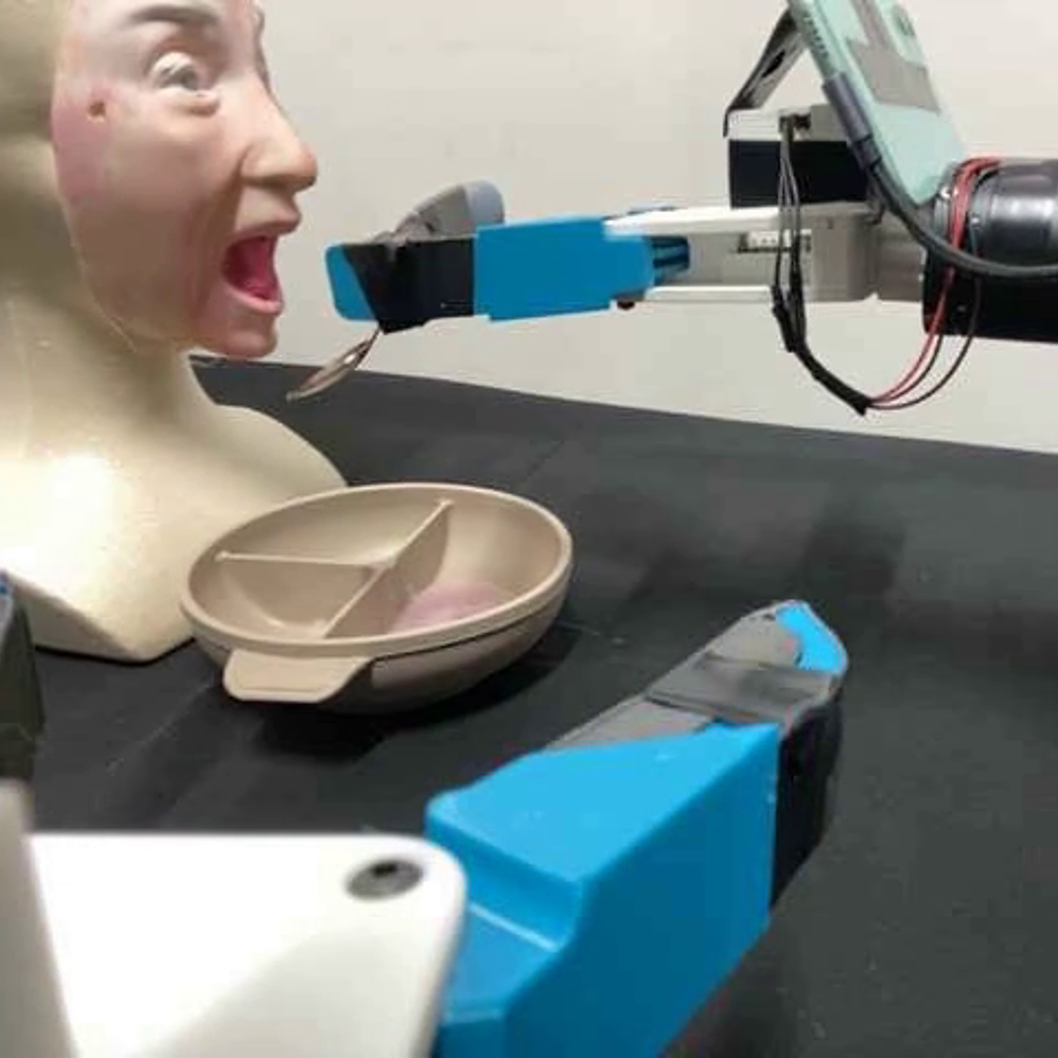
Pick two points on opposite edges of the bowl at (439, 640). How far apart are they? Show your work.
Actual size ≈ 16.7 cm
Edge pixels: (184, 598), (563, 598)
Size in pixels = 563 - 184 = 379 px
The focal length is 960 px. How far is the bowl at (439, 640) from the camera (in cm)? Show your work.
Distance = focal length × actual size / size in pixels = 960 × 16.7 / 379 = 42.3 cm
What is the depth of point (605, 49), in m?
0.710
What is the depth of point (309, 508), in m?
0.525
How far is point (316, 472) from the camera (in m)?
0.600
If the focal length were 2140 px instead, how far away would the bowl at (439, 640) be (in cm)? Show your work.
Distance = focal length × actual size / size in pixels = 2140 × 16.7 / 379 = 94.3 cm
